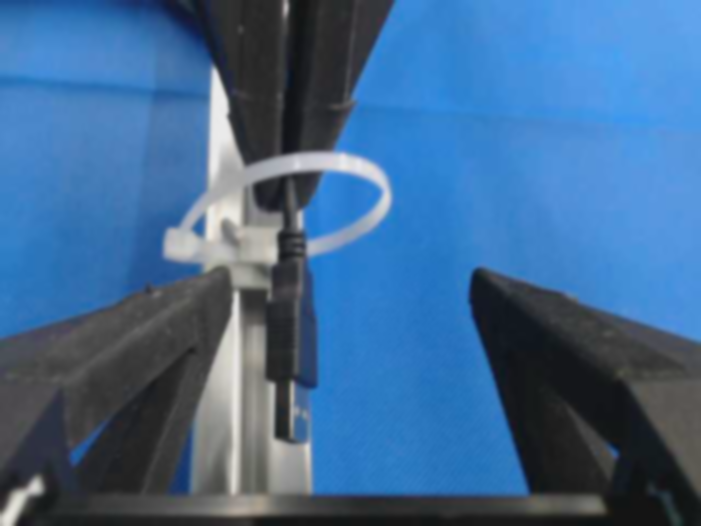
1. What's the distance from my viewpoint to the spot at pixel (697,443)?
approx. 0.072m
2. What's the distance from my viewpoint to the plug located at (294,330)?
approx. 0.138m
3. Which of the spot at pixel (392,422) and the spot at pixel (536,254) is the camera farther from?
the spot at pixel (536,254)
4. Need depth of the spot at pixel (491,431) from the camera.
approx. 0.214m
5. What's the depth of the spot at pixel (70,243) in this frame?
approx. 0.228m
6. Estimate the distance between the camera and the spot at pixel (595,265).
approx. 0.258m
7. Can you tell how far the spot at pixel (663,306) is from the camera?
approx. 0.252m
